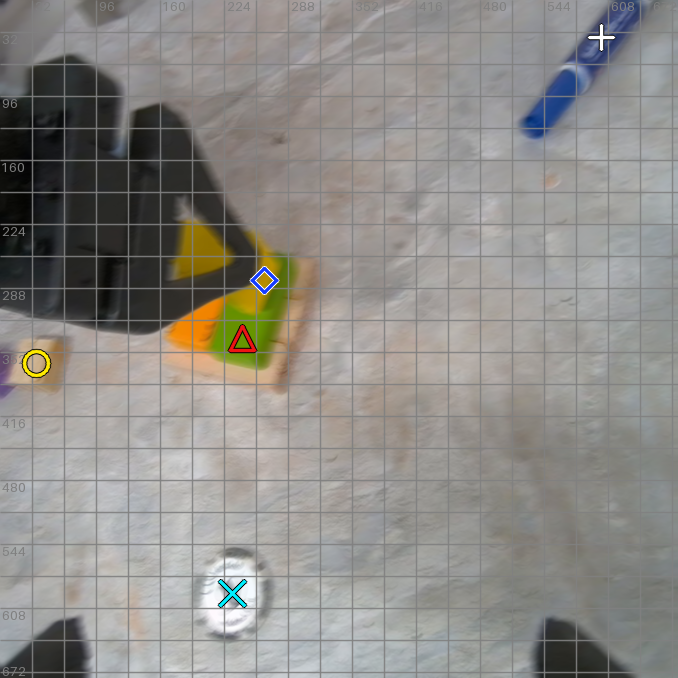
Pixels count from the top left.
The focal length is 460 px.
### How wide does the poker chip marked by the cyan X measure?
~0.037 metres.

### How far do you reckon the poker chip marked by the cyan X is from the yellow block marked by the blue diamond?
~0.146 metres.

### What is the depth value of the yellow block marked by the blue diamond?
~0.232 metres.

